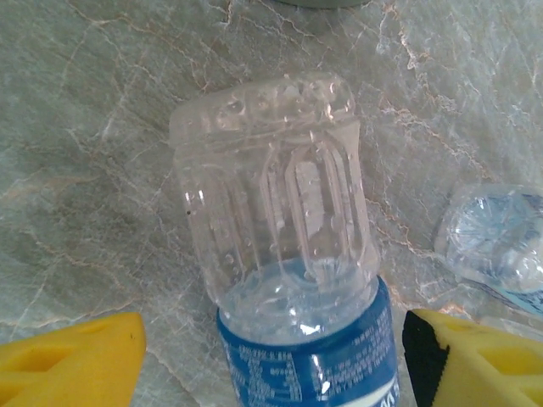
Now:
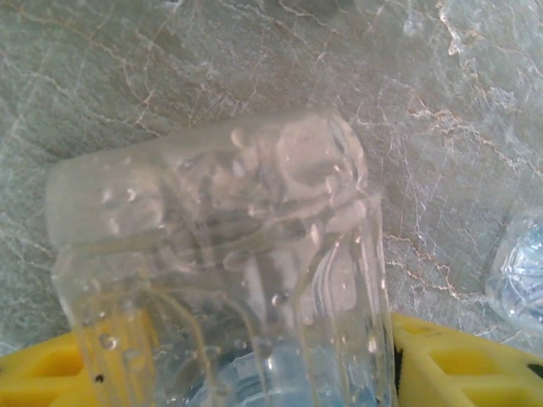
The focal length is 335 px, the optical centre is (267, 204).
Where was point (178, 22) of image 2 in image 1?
[227, 36]
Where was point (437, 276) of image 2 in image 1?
[399, 234]
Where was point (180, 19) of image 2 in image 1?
[228, 33]
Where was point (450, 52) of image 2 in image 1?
[408, 67]
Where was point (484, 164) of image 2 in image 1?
[433, 151]
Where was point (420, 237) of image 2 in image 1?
[387, 202]
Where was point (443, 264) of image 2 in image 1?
[403, 225]
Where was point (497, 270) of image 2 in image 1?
[443, 232]
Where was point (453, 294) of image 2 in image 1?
[411, 249]
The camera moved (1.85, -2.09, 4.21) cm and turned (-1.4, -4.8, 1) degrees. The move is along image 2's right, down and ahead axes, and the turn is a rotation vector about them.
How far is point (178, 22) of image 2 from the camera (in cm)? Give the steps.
In image 1: (227, 36)
Lens distortion: small
With the camera's turn undone = (227, 36) rotated by (1.4, 4.8, -1) degrees = (252, 27)
Disparity in x = 252 − 178 = 74 px
Pixels from centre = 252 − 267 = -15 px
Depth = (focal length × move right − pixels from centre × move ahead) ÷ disparity = (335 × 1.85 − (-15) × 4.21) ÷ 74 = (619.75 − (-63.15)) ÷ 74 = 682.9 ÷ 74 = 9.2 cm
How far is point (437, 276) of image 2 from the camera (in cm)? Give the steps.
In image 1: (399, 234)
Lens distortion: small
With the camera's turn undone = (399, 234) rotated by (1.4, 4.8, -1) degrees = (433, 224)
Disparity in y = 224 − 276 = -52 px
Pixels from centre = 224 − 204 = 20 px
Depth = (focal length × move down − pixels from centre × move ahead) ÷ disparity = (335 × (-2.09) − 20 × 4.21) ÷ (-52) = (-700.15 − 84.2) ÷ (-52) = -784.35 ÷ (-52) = 15.1 cm
